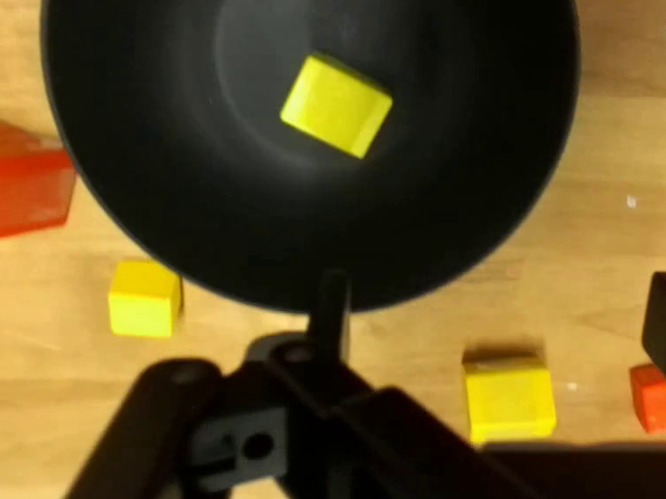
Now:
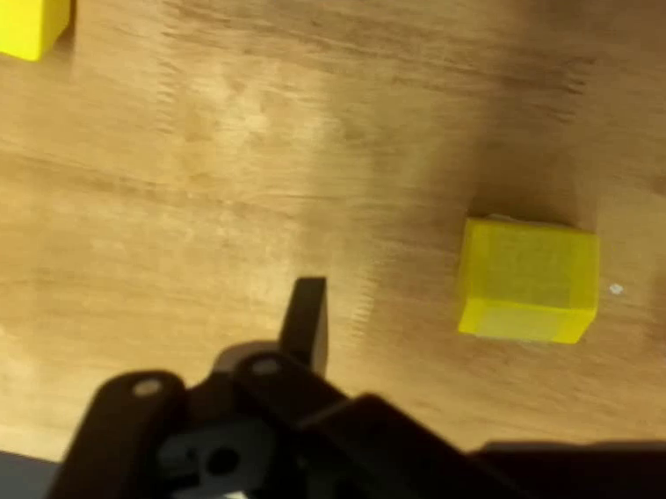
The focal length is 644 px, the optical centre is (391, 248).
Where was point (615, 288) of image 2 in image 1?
[571, 386]
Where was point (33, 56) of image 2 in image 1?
[164, 334]
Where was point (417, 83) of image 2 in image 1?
hidden
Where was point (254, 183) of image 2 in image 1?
hidden
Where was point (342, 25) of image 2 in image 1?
hidden
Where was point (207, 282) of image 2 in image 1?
hidden
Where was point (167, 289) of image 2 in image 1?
hidden
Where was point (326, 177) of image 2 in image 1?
[362, 356]
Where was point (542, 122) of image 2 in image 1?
[498, 299]
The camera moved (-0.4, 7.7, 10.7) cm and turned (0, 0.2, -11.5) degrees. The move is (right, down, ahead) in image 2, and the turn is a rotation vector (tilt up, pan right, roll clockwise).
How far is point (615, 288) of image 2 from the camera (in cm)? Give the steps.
Match in image 1: (571, 386)
Lens distortion: small
Corrected for the turn = (571, 386) rotated by (0, -0.2, 11.5) degrees = (538, 419)
Disparity in y = 419 − 288 = 131 px
Pixels from centre = 419 − 248 = 171 px
Depth = (focal length × move down − pixels from centre × move ahead) ÷ disparity = (644 × 7.7 − 171 × 10.7) ÷ 131 = (4958.8 − 1829.7) ÷ 131 = 3129.1 ÷ 131 = 23.9 cm
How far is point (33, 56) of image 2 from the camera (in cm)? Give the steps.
Match in image 1: (164, 334)
Lens distortion: small
Corrected for the turn = (164, 334) rotated by (0, -0.2, 11.5) degrees = (149, 287)
Disparity in y = 287 − 56 = 231 px
Pixels from centre = 287 − 248 = 39 px
Depth = (focal length × move down − pixels from centre × move ahead) ÷ disparity = (644 × 7.7 − 39 × 10.7) ÷ 231 = (4958.8 − 417.3) ÷ 231 = 4541.5 ÷ 231 = 19.7 cm
